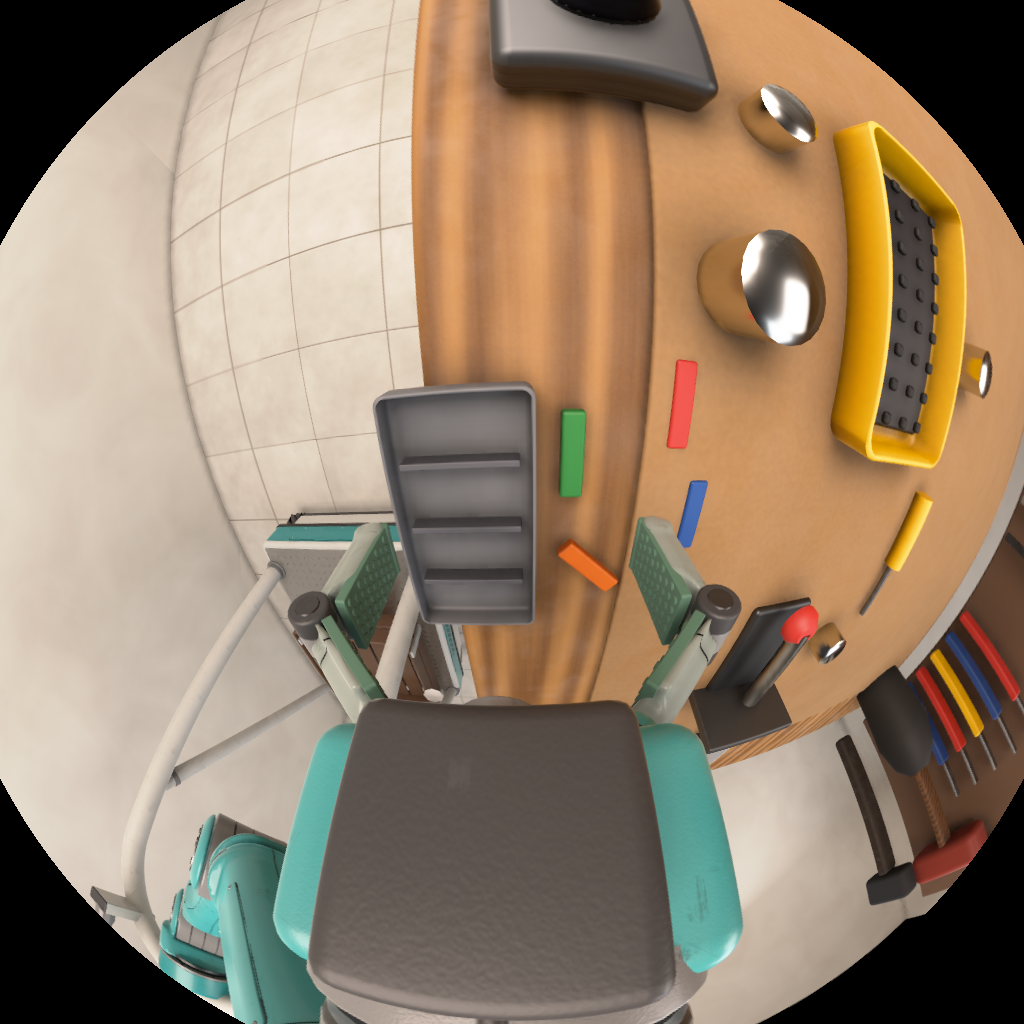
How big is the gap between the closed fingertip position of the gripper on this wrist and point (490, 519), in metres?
0.068

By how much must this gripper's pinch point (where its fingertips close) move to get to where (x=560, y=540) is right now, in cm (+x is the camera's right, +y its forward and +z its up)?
(3.0, 8.3, -0.5)

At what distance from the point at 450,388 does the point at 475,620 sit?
0.518ft

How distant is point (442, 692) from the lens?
4.185 feet

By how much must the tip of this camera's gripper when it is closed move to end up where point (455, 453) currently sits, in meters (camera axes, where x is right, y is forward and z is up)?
(-0.031, 0.050, 0.045)

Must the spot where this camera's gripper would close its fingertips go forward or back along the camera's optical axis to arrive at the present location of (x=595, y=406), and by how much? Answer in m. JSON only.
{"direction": "forward", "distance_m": 0.038}

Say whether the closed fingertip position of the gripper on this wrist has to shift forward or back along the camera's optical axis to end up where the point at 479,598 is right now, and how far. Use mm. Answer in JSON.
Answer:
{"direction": "forward", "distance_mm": 106}

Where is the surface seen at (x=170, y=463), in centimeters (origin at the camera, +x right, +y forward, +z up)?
(-123.6, 81.7, 17.6)

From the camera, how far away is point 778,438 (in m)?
0.171

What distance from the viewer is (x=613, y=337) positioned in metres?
0.154

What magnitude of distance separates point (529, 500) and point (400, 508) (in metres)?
0.075

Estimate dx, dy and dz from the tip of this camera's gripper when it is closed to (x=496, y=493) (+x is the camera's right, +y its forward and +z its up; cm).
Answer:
(-0.9, 6.2, 2.3)

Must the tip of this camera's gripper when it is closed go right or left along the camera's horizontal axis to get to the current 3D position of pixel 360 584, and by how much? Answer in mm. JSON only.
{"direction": "left", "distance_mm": 49}

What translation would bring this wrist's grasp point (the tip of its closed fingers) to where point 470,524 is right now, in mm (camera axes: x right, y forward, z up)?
(-24, 62, 6)

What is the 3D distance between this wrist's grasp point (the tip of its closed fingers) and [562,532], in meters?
0.085

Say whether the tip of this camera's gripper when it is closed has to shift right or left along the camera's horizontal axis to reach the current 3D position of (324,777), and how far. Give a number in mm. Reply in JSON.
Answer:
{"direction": "left", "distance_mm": 31}

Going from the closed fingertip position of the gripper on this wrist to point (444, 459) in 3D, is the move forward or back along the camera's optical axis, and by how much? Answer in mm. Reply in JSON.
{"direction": "forward", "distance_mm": 43}

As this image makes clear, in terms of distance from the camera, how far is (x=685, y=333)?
0.476 feet

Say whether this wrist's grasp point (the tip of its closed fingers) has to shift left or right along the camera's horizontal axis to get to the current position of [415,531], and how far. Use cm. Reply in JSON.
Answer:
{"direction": "left", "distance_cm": 5.6}

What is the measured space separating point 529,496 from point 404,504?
7.4 cm
